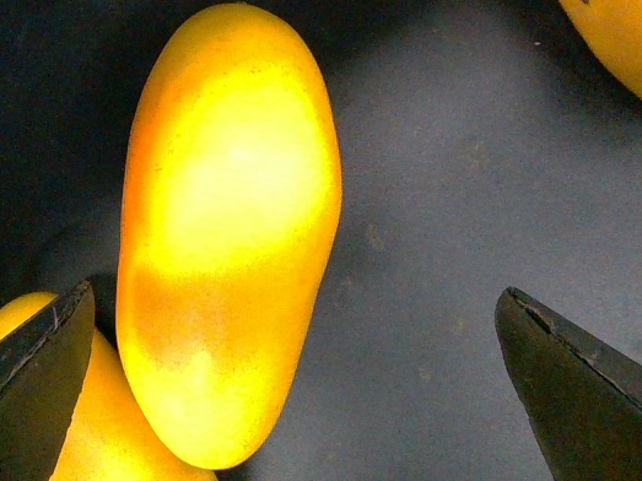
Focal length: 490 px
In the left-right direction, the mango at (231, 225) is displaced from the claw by 1.3 centimeters left.
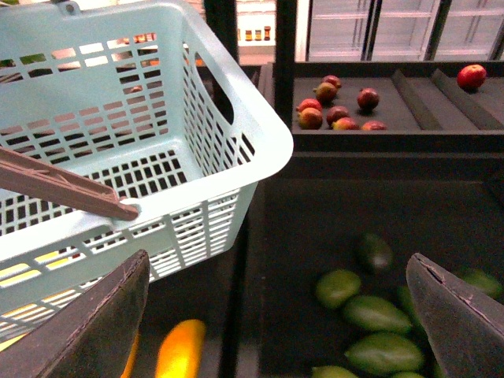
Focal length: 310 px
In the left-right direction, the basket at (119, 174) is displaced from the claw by 19.6 centimeters left.
